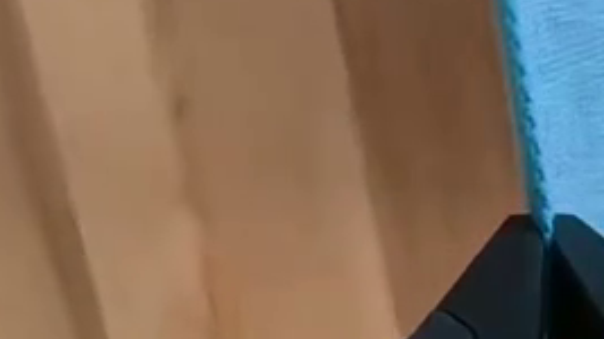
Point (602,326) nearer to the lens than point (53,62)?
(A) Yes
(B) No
A
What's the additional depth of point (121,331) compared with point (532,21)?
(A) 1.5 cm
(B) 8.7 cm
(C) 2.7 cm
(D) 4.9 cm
B
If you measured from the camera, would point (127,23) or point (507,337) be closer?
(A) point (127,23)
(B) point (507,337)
B
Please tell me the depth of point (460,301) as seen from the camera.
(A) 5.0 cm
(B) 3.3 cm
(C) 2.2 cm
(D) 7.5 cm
D
